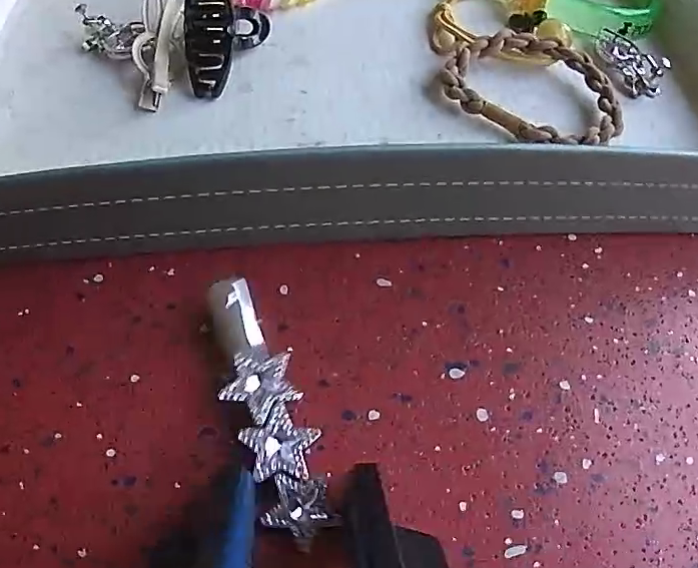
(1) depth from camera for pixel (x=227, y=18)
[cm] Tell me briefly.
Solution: The camera depth at pixel (x=227, y=18) is 17.5 centimeters.
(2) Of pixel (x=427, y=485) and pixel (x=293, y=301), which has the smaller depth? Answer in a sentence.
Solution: Of pixel (x=427, y=485) and pixel (x=293, y=301), the camera is closer to pixel (x=427, y=485).
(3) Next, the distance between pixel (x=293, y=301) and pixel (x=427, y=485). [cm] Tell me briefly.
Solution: The distance separating pixel (x=293, y=301) and pixel (x=427, y=485) is roughly 5.5 centimeters.
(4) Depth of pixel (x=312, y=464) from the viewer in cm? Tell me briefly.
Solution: Pixel (x=312, y=464) lies at roughly 13.1 centimeters from the camera.
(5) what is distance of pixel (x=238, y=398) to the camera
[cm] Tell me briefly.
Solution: The camera is separated from pixel (x=238, y=398) by 13.5 centimeters.
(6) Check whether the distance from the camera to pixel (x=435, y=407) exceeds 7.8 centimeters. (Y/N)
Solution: Y.
